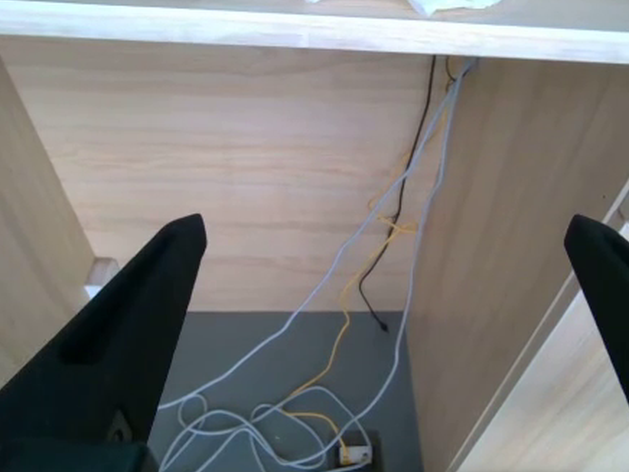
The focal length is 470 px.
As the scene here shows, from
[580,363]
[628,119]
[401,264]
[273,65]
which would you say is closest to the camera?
[628,119]

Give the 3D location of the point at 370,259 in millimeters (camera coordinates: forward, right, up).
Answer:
(1145, 134, -56)

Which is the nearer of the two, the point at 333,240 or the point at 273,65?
the point at 273,65

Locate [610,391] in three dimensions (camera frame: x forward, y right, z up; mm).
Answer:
(578, 372, -195)

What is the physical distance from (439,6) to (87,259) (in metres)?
1.046

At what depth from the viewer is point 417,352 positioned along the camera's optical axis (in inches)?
43.75

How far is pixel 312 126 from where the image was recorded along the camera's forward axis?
0.900 meters

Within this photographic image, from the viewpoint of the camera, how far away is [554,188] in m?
0.491

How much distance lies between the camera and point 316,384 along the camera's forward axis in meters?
1.169

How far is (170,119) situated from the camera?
906mm

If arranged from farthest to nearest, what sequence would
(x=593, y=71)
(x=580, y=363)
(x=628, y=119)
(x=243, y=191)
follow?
(x=243, y=191) > (x=580, y=363) > (x=593, y=71) > (x=628, y=119)

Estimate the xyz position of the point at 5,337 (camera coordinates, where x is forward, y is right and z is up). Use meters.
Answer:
(0.832, -0.496, -0.164)

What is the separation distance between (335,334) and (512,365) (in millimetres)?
698

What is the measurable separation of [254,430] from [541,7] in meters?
1.045

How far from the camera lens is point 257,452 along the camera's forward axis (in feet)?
3.551

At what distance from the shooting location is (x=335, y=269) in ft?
3.847

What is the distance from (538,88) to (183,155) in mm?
656

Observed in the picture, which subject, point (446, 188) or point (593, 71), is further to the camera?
point (446, 188)

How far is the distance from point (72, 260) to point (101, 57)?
1.424 ft

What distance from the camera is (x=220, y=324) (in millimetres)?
1286

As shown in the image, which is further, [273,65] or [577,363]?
[273,65]

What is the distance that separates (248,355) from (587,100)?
98.6 cm

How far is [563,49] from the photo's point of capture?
0.245 meters
